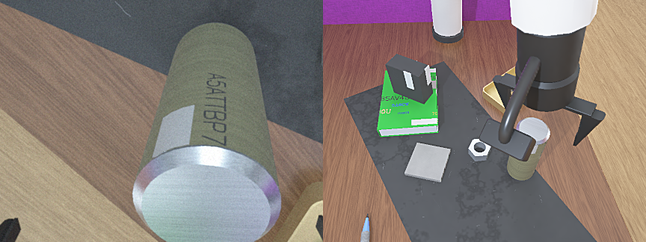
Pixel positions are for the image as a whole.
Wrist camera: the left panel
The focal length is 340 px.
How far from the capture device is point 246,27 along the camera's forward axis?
21.5 centimetres

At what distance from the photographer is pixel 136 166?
0.295 metres

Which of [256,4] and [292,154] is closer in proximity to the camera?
[256,4]

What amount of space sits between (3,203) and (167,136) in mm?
1858

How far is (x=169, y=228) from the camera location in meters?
0.128

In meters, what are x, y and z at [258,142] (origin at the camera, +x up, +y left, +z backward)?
(-0.008, -0.034, -0.120)

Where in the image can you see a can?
(209, 146)

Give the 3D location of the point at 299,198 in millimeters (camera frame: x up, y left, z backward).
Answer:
(-65, -116, -287)

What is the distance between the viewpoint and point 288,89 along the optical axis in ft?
0.768

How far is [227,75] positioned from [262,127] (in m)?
0.031

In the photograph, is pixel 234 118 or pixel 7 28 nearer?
pixel 234 118

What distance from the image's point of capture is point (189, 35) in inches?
8.14

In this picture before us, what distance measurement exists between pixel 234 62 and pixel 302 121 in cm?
10.8

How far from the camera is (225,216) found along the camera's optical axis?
12.0 centimetres

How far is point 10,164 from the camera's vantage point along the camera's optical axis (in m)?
1.582

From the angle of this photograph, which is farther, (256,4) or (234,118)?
(256,4)

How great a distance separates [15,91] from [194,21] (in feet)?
0.496

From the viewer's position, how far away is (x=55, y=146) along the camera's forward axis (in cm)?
29.7
